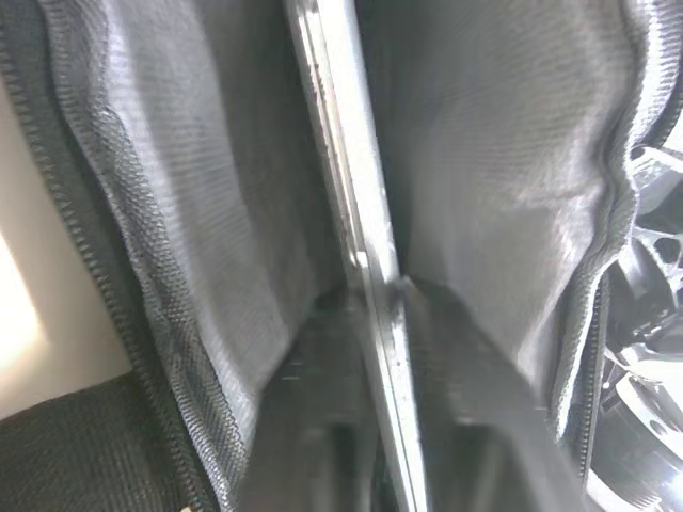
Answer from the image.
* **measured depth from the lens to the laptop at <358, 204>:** 0.084m.
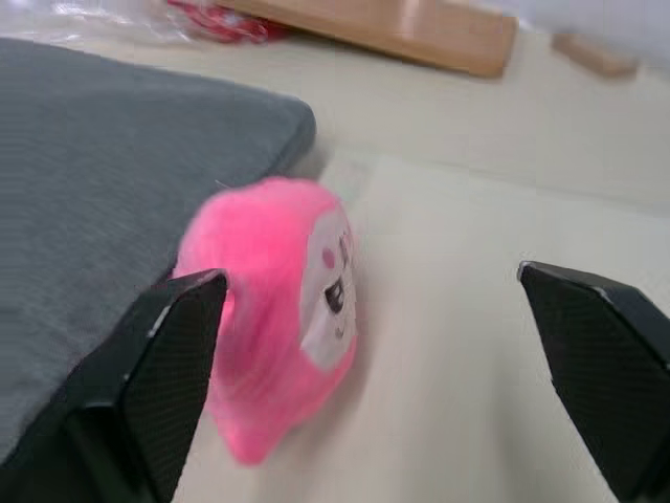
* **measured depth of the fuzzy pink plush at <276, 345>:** 0.110m.
